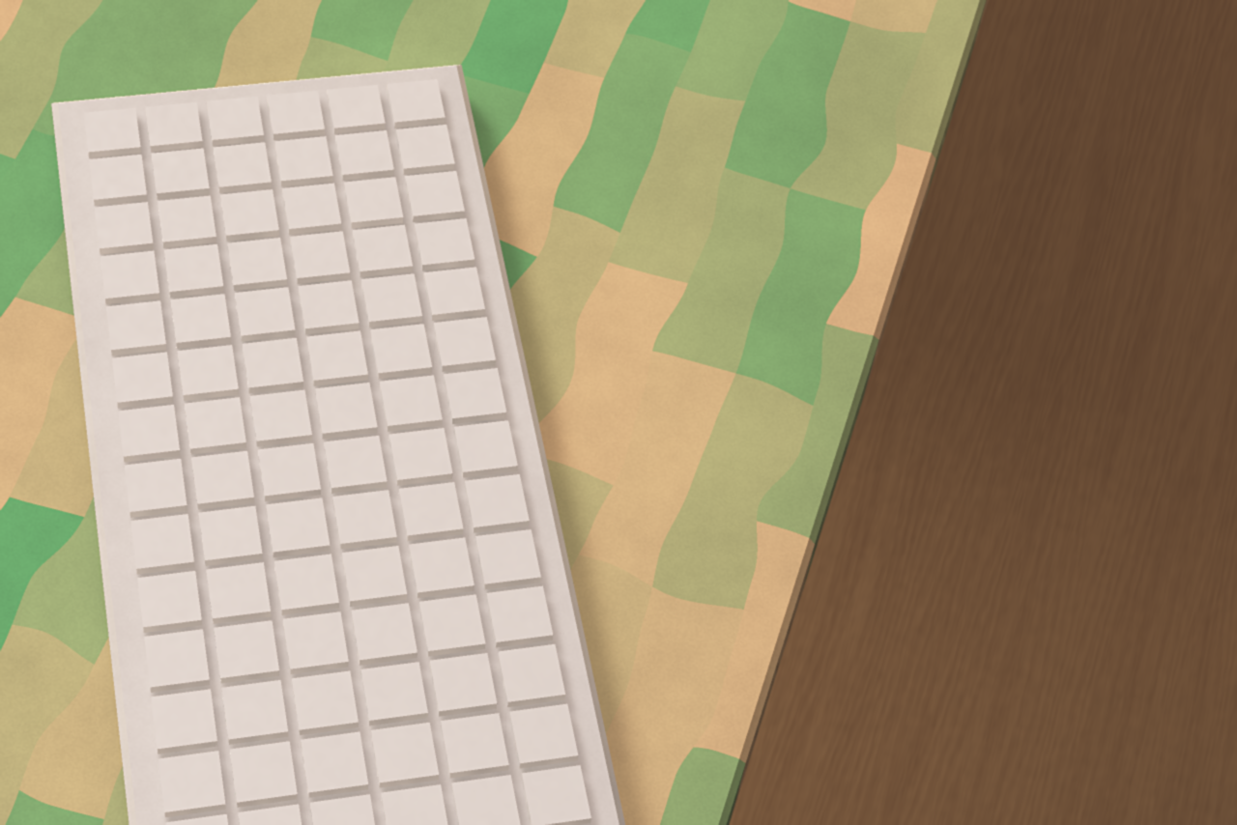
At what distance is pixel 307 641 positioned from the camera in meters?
0.776

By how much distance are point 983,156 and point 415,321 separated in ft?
3.535

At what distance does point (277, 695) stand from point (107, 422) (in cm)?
10.5

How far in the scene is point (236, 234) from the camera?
33.66 inches

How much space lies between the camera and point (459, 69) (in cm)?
90.5

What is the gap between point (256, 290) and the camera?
847 millimetres

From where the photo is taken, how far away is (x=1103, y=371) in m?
1.775

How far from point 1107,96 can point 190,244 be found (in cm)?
116.1

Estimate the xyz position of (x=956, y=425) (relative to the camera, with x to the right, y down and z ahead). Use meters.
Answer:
(0.208, 0.008, 1.742)

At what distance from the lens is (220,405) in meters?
0.819

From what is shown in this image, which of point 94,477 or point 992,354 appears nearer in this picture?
point 94,477

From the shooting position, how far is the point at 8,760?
2.518 feet

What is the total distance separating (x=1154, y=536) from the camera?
5.598 feet

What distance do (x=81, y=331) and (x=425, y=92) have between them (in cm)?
13.8

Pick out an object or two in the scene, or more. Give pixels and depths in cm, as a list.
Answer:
- keyboard (320, 465): 81.3 cm

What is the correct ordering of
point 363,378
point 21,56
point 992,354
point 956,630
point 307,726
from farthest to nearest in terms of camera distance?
point 992,354, point 956,630, point 21,56, point 363,378, point 307,726

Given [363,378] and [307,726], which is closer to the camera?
[307,726]

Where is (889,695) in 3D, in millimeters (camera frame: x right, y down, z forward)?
(156, 163, 1629)
